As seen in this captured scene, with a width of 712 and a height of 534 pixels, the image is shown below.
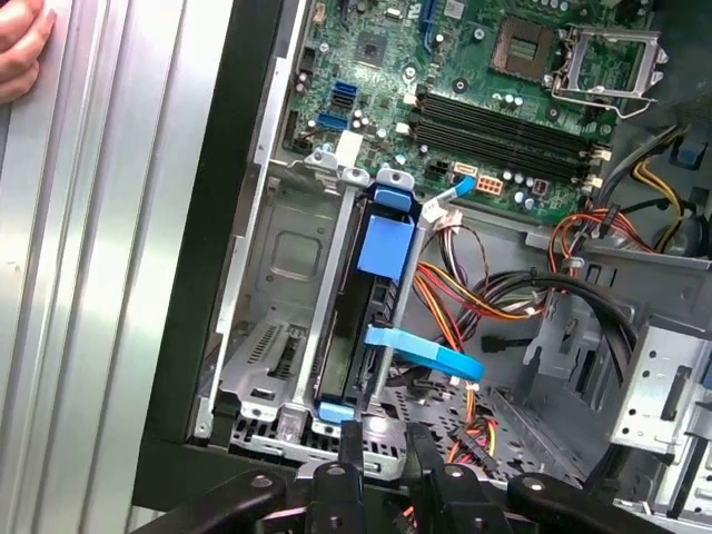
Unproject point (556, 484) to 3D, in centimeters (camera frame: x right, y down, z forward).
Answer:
(4.9, 5.2, 10.6)

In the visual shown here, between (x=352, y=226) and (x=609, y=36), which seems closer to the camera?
(x=352, y=226)

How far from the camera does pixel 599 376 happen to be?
35.1 centimetres

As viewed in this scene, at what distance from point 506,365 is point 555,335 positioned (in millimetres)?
71

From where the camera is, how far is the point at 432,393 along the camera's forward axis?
13.19 inches

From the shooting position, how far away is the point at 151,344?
0.367 meters

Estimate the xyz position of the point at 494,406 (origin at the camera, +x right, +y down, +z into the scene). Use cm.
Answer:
(10.8, 10.5, 34.2)

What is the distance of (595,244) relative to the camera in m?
0.320

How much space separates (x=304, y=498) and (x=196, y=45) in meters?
0.347

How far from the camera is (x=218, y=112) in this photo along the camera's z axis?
0.577 feet

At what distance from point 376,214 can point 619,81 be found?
0.257m

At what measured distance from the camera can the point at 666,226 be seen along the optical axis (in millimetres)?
356

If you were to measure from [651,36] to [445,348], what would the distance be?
28.5cm

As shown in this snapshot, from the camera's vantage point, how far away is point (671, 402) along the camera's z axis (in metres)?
0.212

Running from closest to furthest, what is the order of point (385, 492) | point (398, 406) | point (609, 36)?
point (385, 492) → point (398, 406) → point (609, 36)

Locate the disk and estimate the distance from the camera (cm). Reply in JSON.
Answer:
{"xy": [358, 323], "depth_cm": 21.1}

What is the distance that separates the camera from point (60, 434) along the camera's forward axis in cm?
37.3

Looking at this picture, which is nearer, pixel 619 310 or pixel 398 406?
pixel 619 310
